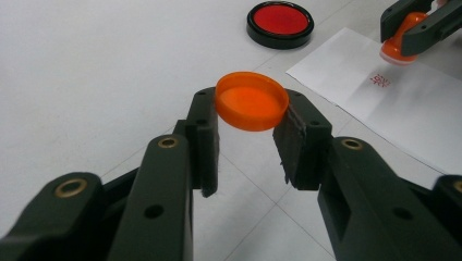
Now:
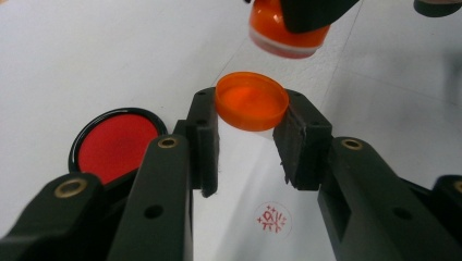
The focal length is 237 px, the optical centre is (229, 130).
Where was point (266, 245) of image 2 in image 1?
[375, 91]
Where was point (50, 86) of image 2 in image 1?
out of view
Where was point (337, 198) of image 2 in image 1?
on the gripper
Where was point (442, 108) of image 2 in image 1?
out of view
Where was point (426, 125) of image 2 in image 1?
out of view
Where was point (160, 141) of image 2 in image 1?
on the gripper
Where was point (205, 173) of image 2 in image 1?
on the gripper
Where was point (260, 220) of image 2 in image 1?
[372, 79]
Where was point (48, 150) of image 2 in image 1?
[226, 17]
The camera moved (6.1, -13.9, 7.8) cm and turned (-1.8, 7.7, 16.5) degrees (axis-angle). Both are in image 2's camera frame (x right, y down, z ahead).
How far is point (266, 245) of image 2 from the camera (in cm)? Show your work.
Match in image 1: (375, 91)
Lens distortion: small
Corrected for the turn = (375, 91) rotated by (1.8, -7.7, -16.5) degrees = (319, 53)
Disparity in y = 53 - 245 = -192 px
Pixels from centre = 53 - 130 = -77 px
Depth = (focal length * move down - pixels from centre * move ahead) / disparity = (237 * (-13.9) - (-77) * 7.8) / (-192) = (-3294.3 - (-600.6)) / (-192) = -2693.7 / (-192) = 14.0 cm
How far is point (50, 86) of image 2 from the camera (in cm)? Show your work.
Match in image 1: out of view, so can't triangulate
Depth by eye ≈ 21.2 cm
